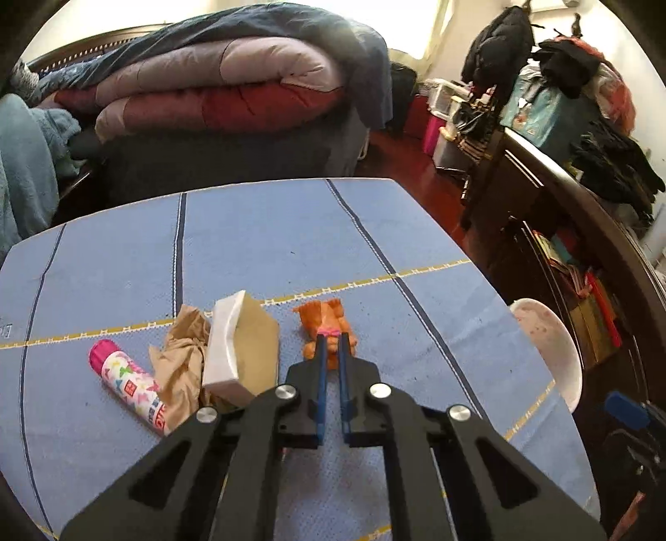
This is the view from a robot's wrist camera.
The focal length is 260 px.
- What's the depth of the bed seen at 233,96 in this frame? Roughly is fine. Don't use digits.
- two hundred ninety-five millimetres
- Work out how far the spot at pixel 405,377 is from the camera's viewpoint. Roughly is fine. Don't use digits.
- one hundred forty-eight millimetres
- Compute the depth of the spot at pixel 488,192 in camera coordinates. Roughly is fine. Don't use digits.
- one thousand thirty-seven millimetres
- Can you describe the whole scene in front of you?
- You are facing a table with a blue cover marked by dark and yellow lines, with a few small objects grouped near your gripper. Behind it are folded bedding piled up near a bright window and a reddish floor. On the right is dark wooden furniture with bags and clothes hanging above it and items on its shelves.
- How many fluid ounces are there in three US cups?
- Three US cups are 24 US fluid ounces.
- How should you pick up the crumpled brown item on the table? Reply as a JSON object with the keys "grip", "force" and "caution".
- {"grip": "pinch a raised fold from above", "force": "light", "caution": "it is right beside other objects, so avoid knocking them"}
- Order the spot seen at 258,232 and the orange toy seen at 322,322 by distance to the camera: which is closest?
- the orange toy
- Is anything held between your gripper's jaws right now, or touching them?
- Nothing is clearly held; the jaw tips are just in front of a small orange figurine.
